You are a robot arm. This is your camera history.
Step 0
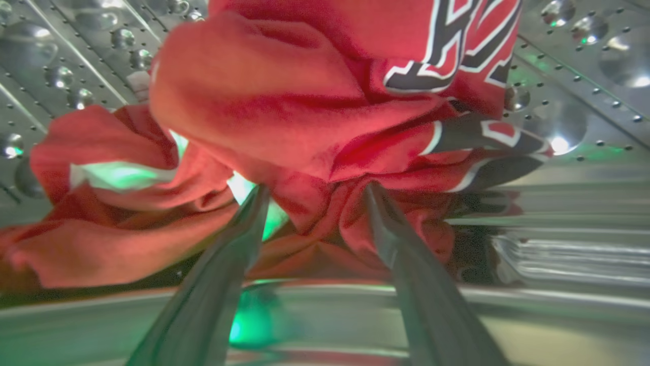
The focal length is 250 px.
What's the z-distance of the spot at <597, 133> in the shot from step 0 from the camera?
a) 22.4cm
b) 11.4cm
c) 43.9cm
a)
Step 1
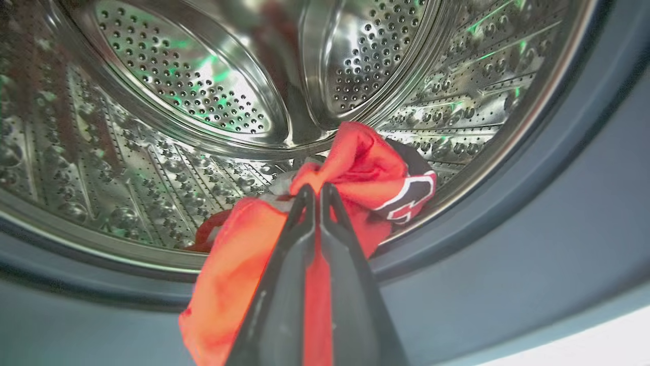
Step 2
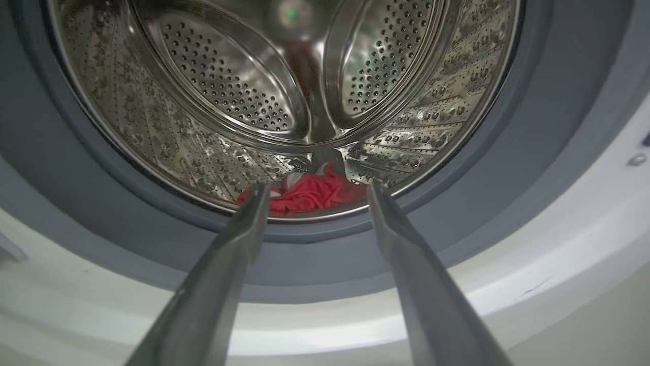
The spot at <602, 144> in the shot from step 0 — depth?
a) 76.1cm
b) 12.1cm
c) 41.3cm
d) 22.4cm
d)
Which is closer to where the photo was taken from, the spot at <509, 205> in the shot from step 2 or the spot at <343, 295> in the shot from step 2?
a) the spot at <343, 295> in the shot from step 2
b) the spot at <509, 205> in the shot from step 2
b)
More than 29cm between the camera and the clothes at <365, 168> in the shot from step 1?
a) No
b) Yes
a)
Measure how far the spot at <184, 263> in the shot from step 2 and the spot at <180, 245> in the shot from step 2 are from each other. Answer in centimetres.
1.5cm
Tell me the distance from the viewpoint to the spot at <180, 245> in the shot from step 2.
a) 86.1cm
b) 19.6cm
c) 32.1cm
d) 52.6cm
b)
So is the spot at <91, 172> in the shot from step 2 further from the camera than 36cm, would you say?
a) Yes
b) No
b)
